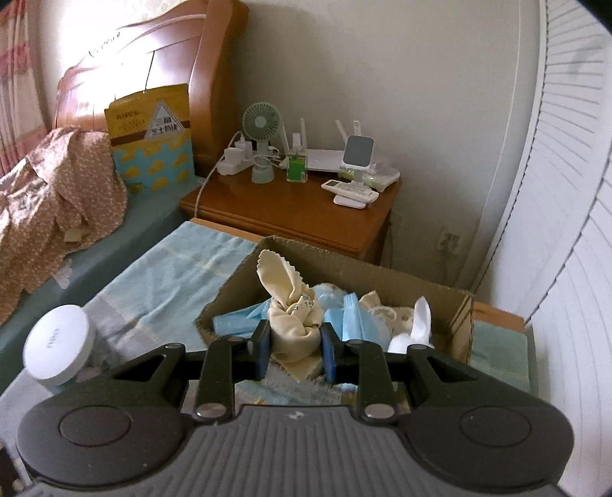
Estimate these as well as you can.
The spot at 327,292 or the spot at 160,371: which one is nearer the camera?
spot at 160,371
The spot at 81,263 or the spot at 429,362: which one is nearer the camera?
spot at 429,362
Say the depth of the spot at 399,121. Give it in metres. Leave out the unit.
0.694
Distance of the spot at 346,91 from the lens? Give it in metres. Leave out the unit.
0.707
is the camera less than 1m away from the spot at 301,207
Yes
